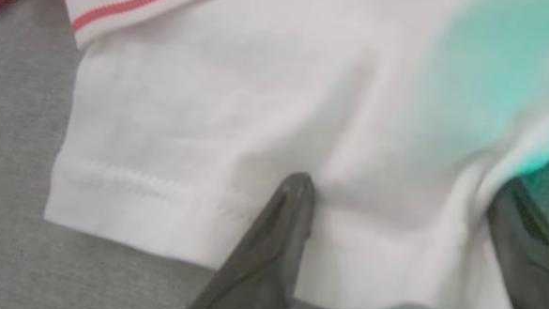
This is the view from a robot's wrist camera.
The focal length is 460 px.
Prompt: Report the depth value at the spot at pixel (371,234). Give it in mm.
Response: 97mm

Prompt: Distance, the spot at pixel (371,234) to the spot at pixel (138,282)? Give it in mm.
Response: 60mm

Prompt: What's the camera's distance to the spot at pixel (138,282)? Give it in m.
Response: 0.123m

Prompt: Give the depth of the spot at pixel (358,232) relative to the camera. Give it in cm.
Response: 9.9cm

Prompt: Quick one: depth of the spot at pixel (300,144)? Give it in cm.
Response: 10.7cm

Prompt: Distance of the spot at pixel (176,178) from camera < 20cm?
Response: yep

